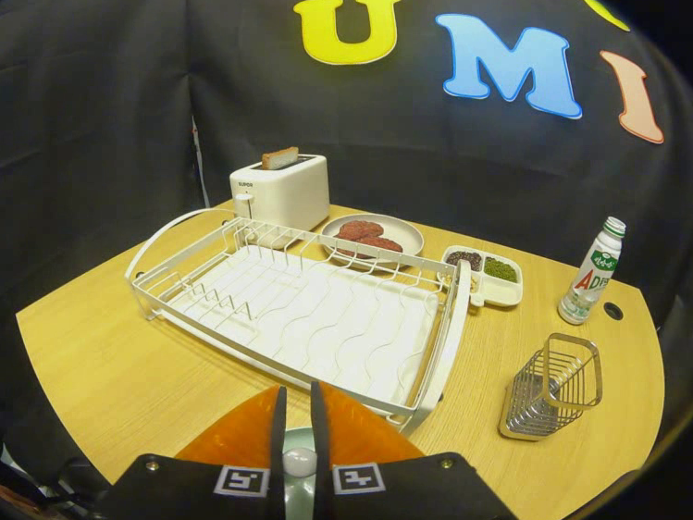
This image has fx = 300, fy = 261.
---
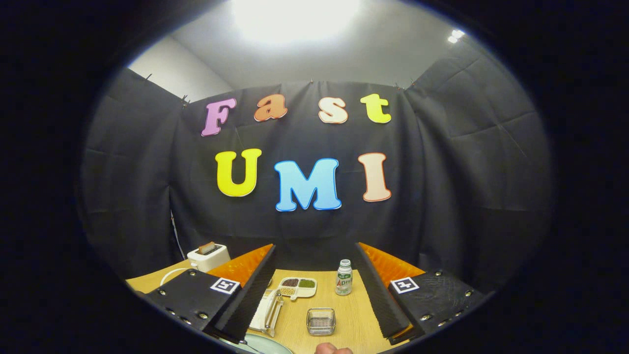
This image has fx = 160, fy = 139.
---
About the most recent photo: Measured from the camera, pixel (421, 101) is 29 inches away.
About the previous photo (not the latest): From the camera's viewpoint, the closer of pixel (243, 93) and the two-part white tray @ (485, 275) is the two-part white tray @ (485, 275).
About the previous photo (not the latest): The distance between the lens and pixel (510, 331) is 15 inches.
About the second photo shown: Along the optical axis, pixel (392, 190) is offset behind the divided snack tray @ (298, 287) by 12 inches.
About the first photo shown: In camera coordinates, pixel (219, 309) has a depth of 15 inches.
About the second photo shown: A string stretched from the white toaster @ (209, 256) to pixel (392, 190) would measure 38 inches.
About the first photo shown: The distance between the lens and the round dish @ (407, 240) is 24 inches.
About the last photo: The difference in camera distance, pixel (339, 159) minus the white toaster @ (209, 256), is 14 inches.
